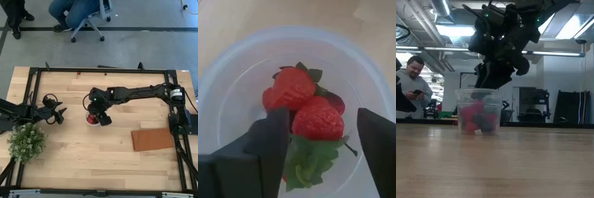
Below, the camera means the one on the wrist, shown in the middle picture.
<question>Do you know how far the fingertips are from the strawberry at column 318, row 119?</question>
<answer>0.1 inches</answer>
